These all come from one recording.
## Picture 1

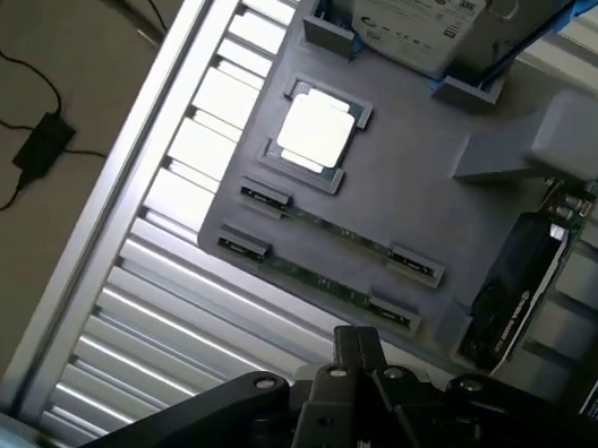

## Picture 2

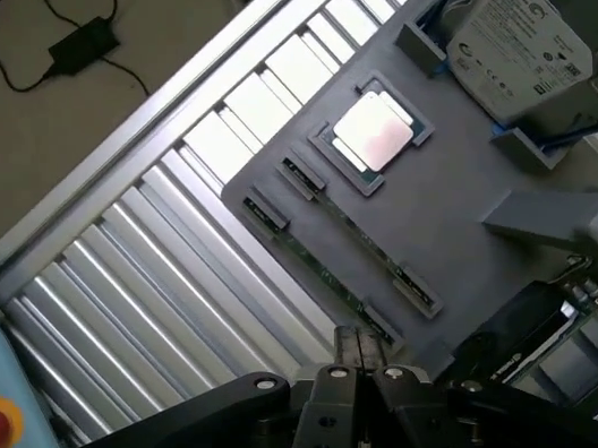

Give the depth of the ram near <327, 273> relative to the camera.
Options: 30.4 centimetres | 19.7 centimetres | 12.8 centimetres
30.4 centimetres

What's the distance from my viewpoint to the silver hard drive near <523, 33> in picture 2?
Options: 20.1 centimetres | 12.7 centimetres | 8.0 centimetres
20.1 centimetres

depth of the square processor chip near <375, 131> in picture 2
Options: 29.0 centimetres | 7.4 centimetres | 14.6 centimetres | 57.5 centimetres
29.0 centimetres

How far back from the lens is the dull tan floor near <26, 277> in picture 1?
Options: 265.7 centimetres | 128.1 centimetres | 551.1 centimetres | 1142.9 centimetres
128.1 centimetres

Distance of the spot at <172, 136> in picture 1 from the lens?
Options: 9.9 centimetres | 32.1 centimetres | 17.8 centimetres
32.1 centimetres

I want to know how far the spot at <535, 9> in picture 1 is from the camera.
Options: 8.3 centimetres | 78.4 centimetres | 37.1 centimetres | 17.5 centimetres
17.5 centimetres

